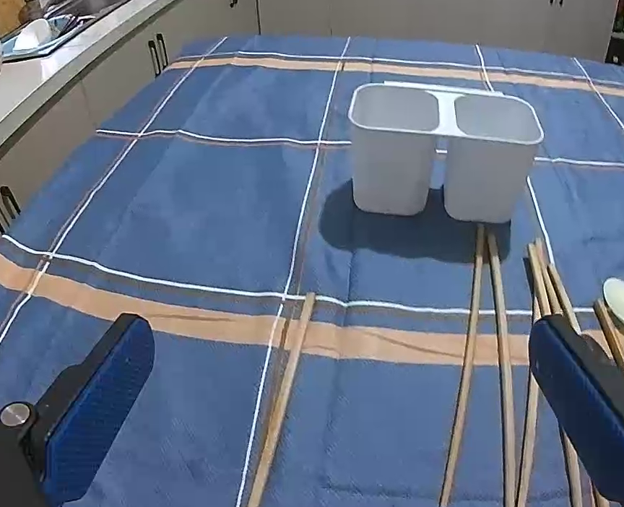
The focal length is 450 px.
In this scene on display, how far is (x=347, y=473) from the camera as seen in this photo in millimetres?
239

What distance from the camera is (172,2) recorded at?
1179 mm

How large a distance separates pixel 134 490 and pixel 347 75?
547 millimetres

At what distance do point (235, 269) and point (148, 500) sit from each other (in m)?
0.190

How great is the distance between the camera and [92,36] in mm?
891

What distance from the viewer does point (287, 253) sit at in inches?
14.13

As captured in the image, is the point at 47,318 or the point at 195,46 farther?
the point at 195,46

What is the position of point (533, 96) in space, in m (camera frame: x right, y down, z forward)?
(0.304, -0.209, 0.528)

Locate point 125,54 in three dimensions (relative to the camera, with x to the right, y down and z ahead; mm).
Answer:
(-495, -496, 995)

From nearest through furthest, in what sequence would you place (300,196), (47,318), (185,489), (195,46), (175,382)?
(185,489) → (175,382) → (47,318) → (300,196) → (195,46)

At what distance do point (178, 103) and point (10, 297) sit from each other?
0.335 m

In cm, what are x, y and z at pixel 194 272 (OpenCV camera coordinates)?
(-9.4, 1.7, 34.8)

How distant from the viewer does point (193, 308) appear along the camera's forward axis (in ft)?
1.070

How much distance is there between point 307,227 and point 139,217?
15.9cm

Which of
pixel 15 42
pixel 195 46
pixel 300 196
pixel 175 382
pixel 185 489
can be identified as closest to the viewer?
pixel 185 489

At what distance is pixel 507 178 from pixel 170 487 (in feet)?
1.080

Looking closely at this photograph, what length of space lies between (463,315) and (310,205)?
0.549ft

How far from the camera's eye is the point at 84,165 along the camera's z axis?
17.97 inches

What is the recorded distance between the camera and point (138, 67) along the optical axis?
107.1 cm

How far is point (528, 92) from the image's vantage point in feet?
1.756

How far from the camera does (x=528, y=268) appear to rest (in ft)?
1.094

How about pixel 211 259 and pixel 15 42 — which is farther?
pixel 15 42
